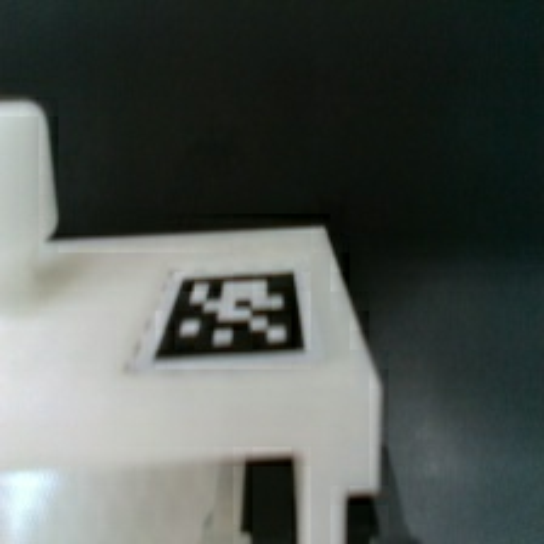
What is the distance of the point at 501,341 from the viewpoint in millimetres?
96

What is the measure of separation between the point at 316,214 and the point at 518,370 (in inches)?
2.20

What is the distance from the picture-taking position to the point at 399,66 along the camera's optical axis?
0.085m

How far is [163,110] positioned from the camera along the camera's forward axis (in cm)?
8.7

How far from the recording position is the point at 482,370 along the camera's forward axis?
0.097m

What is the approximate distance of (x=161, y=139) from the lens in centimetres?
8.8

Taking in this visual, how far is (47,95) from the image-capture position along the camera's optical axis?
0.087 meters

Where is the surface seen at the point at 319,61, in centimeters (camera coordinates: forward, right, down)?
(8.5, 1.0, -2.6)

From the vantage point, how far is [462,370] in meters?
0.097

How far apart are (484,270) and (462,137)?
0.019 m

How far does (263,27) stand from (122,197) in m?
0.040

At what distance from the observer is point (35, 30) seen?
85 mm

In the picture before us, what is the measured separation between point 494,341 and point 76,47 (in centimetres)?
10.6

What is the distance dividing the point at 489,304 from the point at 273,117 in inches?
2.30

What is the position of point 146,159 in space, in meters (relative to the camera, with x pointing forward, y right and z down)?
(0.089, -0.030, -0.014)

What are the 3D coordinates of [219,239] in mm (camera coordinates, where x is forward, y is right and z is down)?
(90, -13, -4)

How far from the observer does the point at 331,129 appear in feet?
0.288

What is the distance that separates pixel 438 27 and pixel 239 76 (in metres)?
0.044
